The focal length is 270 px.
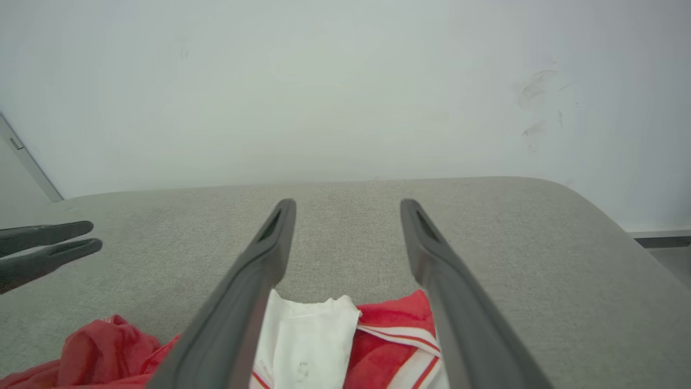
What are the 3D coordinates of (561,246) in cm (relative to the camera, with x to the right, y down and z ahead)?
(26.2, 6.6, 30.9)

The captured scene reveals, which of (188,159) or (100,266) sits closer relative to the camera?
(100,266)

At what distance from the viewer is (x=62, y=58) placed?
0.592 metres

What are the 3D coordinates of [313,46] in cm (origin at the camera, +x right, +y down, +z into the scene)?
(-6.3, -29.7, 53.7)

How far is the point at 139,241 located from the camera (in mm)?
378

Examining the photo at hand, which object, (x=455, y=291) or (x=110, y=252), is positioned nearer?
(x=455, y=291)

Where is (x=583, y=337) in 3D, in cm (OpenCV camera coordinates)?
(20.8, 12.8, 21.7)

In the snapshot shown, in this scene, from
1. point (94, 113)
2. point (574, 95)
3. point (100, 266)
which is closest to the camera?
point (100, 266)

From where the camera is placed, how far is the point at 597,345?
21.0cm

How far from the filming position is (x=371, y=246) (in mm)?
325

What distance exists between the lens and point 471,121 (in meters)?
0.582

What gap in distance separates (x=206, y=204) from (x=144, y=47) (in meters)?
0.413

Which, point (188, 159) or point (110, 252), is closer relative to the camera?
point (110, 252)

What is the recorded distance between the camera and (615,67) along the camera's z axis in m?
0.496

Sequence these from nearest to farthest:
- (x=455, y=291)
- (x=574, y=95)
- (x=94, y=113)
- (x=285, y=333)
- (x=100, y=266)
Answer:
(x=455, y=291)
(x=285, y=333)
(x=100, y=266)
(x=574, y=95)
(x=94, y=113)

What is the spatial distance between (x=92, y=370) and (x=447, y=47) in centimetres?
66.6

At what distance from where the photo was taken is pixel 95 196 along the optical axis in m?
0.562

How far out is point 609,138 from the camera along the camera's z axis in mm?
568

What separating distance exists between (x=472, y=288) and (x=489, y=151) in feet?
2.077

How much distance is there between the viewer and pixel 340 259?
0.310m

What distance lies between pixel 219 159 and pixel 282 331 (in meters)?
0.583

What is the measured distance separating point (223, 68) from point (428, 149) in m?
0.502

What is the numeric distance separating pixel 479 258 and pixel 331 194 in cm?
24.2
